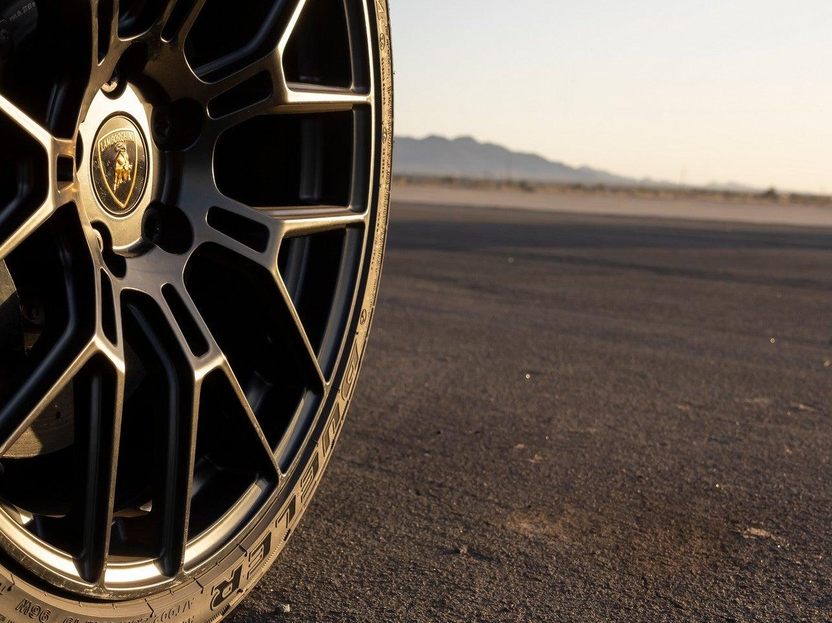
Before I do anything, I need to know how wide the black wheel spoke seen at (94,460) is. (in inches) Just the number. Answer: 0.9
how long is the lamborghini center cap
(in inches) Just the number. Answer: 2.6
